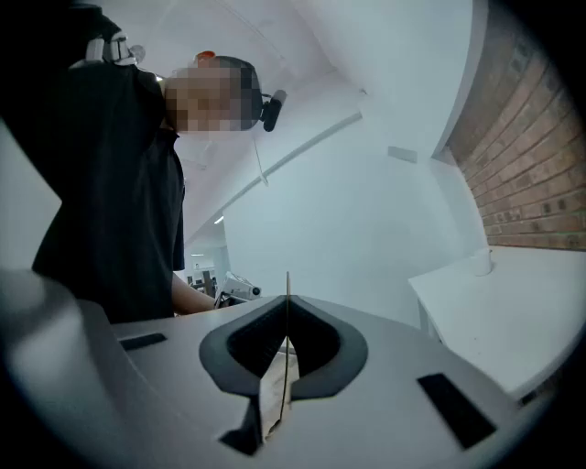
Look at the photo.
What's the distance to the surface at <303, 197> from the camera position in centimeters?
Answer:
128.7 cm from the camera.
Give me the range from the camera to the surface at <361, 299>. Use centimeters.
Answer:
Maybe 100.9 cm.
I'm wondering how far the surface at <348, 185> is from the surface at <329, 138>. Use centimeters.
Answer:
Somewhere around 50.3 cm.
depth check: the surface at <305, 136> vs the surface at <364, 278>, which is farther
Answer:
The surface at <305, 136> is the farther one.
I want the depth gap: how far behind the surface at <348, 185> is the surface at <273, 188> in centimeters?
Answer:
Looks like 39.6 cm.
